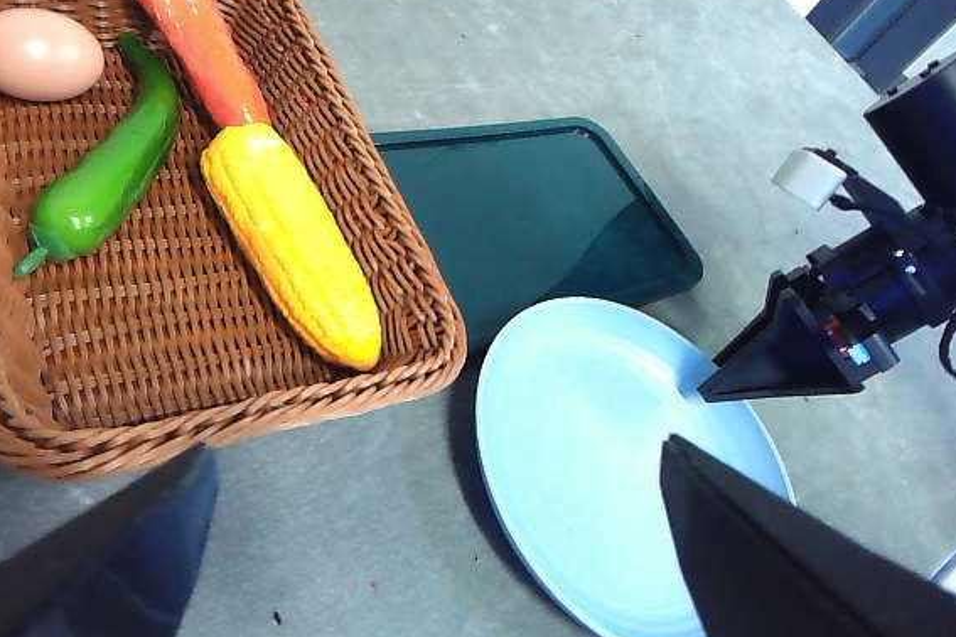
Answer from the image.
Operator: Does aligning the hand with the corn at (272, 206) involve moving right?
Robot: nope
Operator: Distance and direction, both horizontal and vertical, from the gripper's aim to the egg at (32, 54)? A rough figure will do.
Robot: left by 193 mm, up by 42 mm
Operator: Which is nearer the gripper, the basket at (134, 351) or the plate at (587, 383)?
Robot: the basket
Operator: If I wanted my jaws lined up with the green pepper at (85, 203), how far would I slide sideways? A rough figure will do.
Robot: left by 153 mm
Operator: How much more must the gripper move forward for its fingers to be level with the green pepper at (85, 203)? A rough figure will do.
Robot: about 213 mm
